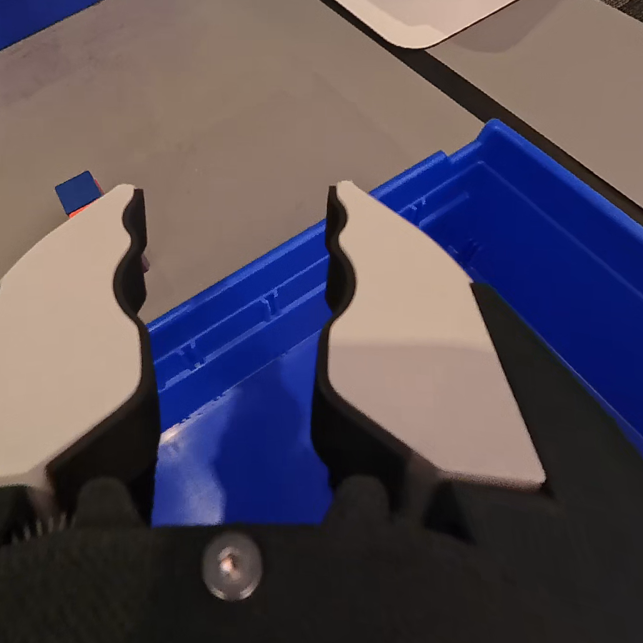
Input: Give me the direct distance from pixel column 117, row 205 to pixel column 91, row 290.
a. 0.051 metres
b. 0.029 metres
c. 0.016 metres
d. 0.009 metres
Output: b
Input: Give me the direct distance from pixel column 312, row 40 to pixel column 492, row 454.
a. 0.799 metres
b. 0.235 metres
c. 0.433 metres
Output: c
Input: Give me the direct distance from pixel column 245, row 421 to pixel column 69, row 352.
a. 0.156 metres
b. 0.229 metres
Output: b
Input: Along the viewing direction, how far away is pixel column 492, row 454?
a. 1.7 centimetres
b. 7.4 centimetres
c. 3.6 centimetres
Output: b
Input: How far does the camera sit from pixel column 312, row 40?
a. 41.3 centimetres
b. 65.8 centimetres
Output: a
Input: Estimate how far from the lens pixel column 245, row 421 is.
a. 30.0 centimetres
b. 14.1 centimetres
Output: a
